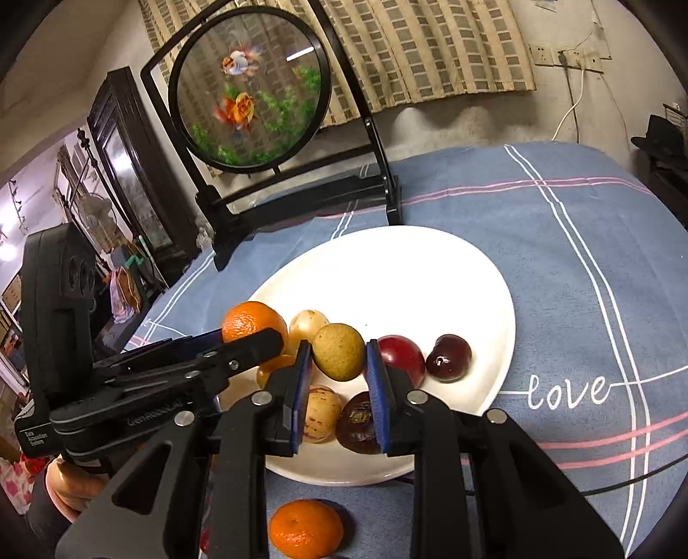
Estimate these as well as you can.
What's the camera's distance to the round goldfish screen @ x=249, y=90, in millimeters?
312mm.
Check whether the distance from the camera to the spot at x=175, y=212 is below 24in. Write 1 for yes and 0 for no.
0
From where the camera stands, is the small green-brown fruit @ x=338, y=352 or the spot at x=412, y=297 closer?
The small green-brown fruit @ x=338, y=352.
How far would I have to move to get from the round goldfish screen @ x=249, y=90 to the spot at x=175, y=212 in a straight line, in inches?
51.8in.
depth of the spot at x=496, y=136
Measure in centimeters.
74.3cm.
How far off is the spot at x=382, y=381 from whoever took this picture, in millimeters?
85mm.
